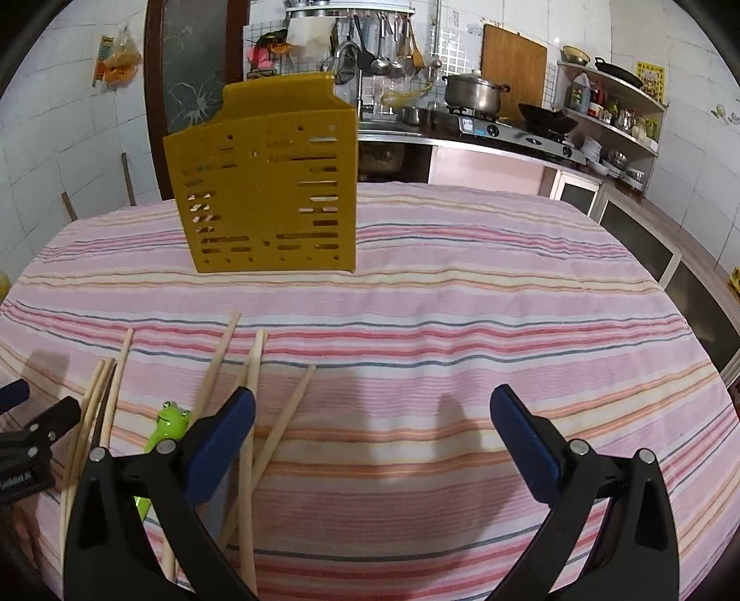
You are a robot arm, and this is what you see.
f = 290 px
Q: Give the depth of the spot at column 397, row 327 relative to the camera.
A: approx. 18.7 cm
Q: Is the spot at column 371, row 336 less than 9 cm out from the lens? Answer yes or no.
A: no
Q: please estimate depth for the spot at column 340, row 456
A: approx. 12.4 cm
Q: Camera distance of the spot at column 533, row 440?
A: approx. 7.1 cm
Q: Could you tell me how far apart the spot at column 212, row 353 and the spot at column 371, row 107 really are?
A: approx. 138.9 cm
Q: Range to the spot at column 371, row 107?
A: approx. 114.3 cm
